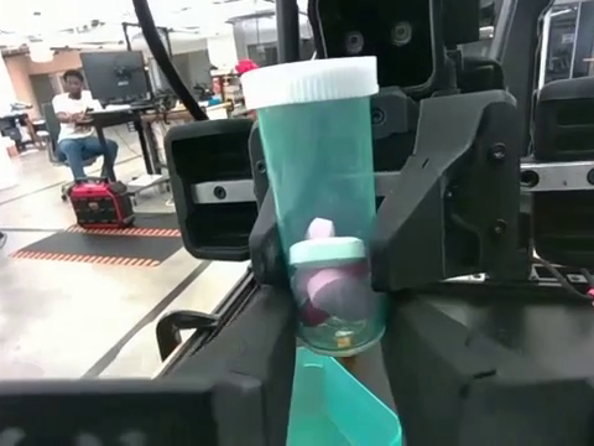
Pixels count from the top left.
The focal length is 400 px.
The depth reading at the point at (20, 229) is 365 cm.
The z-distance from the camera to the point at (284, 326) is 8 cm.
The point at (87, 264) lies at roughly 281 cm from the camera.
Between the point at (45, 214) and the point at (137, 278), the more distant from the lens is the point at (45, 214).
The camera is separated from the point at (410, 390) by 8 cm.
